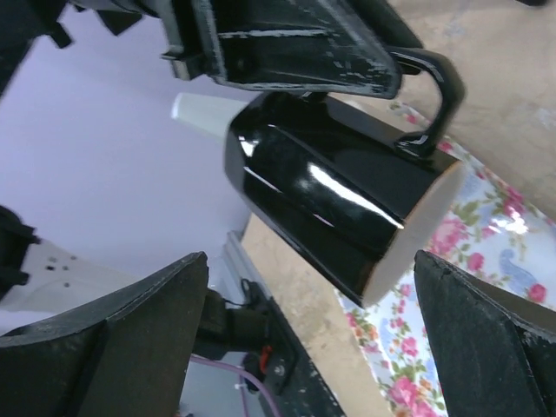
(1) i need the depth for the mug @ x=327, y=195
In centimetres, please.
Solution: around 15.9 centimetres
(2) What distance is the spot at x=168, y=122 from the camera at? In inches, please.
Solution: around 27.9 inches
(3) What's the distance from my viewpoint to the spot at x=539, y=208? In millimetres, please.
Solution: around 261 millimetres
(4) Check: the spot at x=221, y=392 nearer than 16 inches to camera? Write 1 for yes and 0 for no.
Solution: 0
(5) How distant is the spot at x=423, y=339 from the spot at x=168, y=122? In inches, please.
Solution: around 22.6 inches
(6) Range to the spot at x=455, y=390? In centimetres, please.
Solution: around 10.2 centimetres
